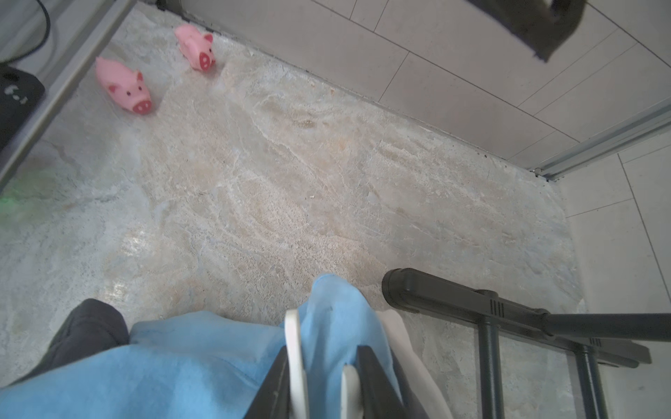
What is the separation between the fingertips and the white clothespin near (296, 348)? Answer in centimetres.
2.0 cm.
